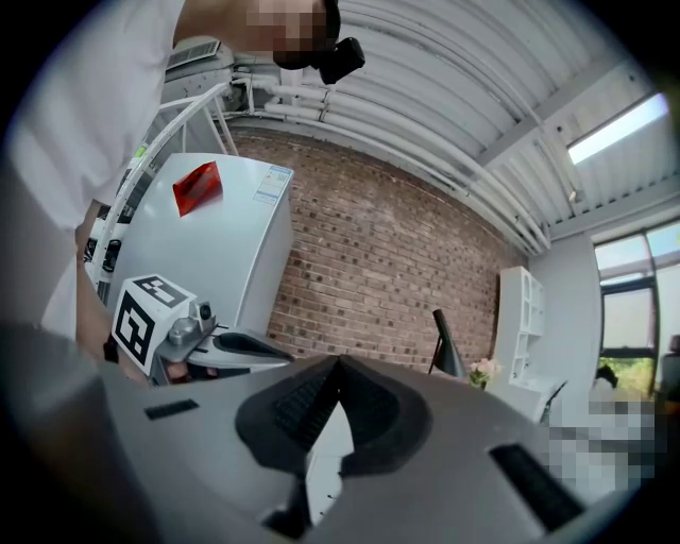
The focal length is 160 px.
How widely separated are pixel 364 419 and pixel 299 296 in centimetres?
93.4

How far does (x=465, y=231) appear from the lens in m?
1.417

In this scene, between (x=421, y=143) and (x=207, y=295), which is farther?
(x=421, y=143)

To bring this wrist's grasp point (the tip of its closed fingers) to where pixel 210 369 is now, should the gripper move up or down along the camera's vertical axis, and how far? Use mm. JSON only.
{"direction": "down", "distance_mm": 41}

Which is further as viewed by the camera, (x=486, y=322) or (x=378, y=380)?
(x=486, y=322)

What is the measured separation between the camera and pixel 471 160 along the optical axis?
0.981m

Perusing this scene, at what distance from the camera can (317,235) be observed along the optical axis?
1.053 metres

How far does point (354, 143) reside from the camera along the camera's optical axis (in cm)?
124.9

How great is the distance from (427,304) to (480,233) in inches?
47.94

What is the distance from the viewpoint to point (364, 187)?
1.208m

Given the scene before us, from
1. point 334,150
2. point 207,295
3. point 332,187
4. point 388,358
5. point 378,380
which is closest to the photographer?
point 378,380

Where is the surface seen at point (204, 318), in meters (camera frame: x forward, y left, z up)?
(0.158, 0.168, -0.056)

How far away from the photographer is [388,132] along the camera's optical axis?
1025 millimetres

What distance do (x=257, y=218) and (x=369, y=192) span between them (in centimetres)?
106.3

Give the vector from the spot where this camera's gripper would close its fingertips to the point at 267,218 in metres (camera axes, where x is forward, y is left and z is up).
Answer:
(0.281, 0.188, 0.195)

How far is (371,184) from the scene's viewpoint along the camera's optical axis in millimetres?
1229

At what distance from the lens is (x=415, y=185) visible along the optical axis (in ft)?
4.442

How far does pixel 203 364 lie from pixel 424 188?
182.7 cm

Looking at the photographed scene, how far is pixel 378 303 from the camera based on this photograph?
106.6 cm

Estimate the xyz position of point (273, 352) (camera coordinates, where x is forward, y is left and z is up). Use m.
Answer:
(0.161, 0.076, -0.089)

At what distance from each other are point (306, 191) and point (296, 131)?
750 millimetres

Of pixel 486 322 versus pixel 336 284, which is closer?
pixel 336 284

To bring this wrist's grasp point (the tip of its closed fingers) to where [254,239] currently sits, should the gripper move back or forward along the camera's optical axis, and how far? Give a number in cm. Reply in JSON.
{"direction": "forward", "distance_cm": 26.4}

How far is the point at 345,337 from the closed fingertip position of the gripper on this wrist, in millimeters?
948

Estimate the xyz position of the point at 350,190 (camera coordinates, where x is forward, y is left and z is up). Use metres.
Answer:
(1.172, -0.066, 0.640)

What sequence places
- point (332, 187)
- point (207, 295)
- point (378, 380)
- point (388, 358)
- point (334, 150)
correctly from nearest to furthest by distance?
1. point (378, 380)
2. point (207, 295)
3. point (388, 358)
4. point (332, 187)
5. point (334, 150)

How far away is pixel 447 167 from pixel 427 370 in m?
1.746
